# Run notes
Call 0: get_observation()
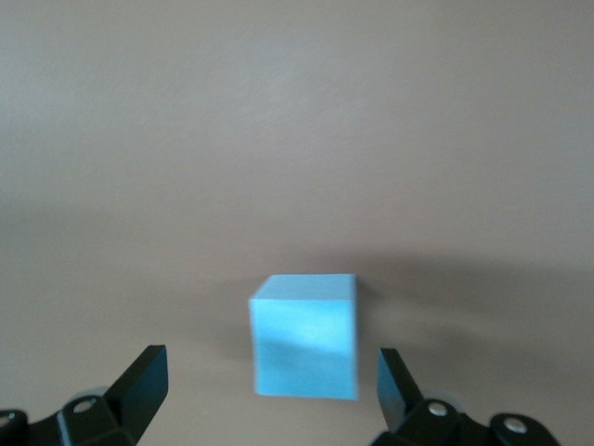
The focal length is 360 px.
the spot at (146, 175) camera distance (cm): 28.0
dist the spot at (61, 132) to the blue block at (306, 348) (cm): 25.9
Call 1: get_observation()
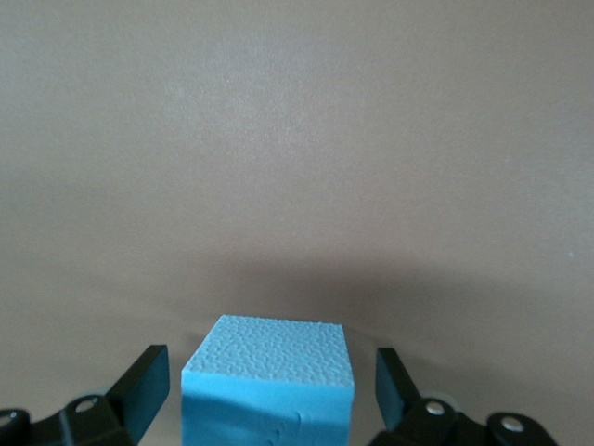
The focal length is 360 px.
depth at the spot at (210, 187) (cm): 17.7
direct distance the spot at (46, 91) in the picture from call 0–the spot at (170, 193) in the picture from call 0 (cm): 13.3
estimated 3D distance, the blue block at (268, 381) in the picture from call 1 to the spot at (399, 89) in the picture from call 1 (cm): 14.0
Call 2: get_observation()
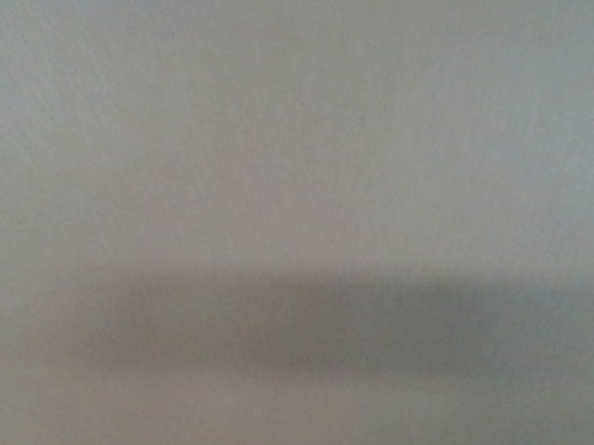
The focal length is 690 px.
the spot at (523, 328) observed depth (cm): 22.5
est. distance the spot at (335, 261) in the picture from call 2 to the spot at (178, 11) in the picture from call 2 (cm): 8.6
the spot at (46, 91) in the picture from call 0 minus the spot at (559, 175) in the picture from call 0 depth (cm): 5.2
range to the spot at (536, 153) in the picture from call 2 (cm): 22.3
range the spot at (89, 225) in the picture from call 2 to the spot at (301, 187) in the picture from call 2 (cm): 6.4
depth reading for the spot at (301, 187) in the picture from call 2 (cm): 21.0
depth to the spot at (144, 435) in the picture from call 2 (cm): 20.4
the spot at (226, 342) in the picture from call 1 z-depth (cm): 14.9
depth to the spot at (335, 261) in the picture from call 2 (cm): 21.3
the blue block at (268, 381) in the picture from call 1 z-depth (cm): 12.2
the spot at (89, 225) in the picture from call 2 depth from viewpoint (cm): 19.9
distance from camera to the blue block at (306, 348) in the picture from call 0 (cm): 20.4
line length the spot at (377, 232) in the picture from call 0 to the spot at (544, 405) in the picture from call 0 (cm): 17.0
